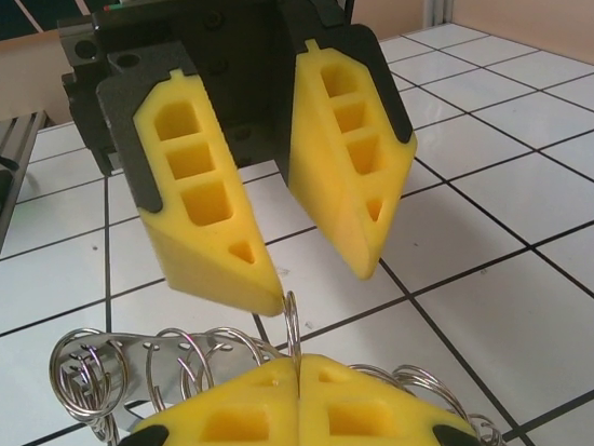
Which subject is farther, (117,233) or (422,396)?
(117,233)

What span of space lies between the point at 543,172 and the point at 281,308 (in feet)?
1.17

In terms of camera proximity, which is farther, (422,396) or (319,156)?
(422,396)

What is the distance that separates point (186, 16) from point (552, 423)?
0.799ft

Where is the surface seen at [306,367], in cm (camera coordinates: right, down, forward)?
(0.2, 2.8, 8.3)

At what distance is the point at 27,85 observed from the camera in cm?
65.5

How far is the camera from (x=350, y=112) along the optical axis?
0.12 m

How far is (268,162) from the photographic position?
0.45 metres

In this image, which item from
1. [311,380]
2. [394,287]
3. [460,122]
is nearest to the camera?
[311,380]

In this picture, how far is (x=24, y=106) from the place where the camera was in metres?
0.67

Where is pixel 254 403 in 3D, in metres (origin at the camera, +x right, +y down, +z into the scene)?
(-0.007, 0.030, 0.071)

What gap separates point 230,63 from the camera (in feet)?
0.45

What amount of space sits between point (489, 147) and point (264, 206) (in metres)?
0.23

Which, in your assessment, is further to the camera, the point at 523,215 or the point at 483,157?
the point at 483,157

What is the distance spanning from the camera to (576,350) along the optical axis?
242 millimetres

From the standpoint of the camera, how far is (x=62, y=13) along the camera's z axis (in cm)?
61.6

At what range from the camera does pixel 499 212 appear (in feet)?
1.13

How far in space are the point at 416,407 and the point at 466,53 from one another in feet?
2.18

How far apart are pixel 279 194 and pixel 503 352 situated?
230 millimetres

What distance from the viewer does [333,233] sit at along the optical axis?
0.13m

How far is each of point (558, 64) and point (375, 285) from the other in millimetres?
455

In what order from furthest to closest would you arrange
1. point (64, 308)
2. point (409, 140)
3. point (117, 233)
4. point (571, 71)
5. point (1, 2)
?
point (1, 2)
point (571, 71)
point (117, 233)
point (64, 308)
point (409, 140)

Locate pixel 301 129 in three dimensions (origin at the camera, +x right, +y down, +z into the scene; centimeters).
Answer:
(0.1, -2.9, 13.3)
